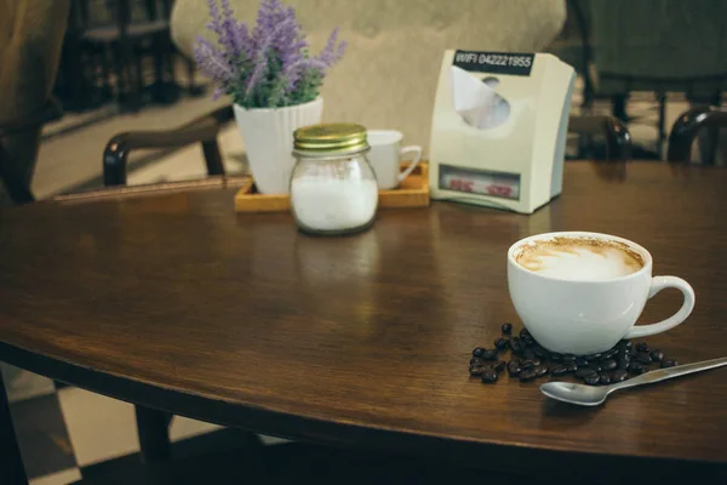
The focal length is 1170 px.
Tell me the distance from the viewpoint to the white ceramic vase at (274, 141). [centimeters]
About 122.3 centimeters
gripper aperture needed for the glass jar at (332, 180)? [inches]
About 3.2 inches
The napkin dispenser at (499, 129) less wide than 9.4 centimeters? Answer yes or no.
No
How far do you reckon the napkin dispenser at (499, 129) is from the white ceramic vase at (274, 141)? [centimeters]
About 23.7 centimeters
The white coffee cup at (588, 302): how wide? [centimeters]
About 8.7 centimeters
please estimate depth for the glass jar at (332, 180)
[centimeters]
About 112.0 centimeters
